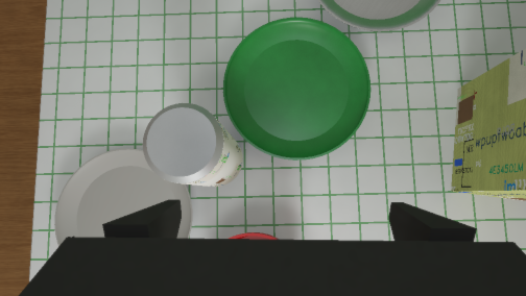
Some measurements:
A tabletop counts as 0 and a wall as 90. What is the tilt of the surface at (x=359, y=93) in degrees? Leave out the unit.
24

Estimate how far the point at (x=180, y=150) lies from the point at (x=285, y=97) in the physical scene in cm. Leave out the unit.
16.3

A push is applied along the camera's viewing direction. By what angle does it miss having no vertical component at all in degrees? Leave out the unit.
83

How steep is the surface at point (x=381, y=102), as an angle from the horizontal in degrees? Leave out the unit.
0

